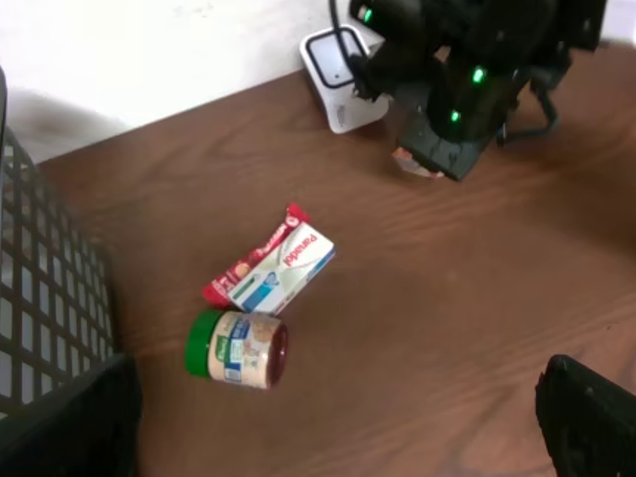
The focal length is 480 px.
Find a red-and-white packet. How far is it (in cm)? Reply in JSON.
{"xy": [215, 292], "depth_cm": 53.9}
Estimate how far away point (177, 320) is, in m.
0.538
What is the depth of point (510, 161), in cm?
61.9
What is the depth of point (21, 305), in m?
0.309
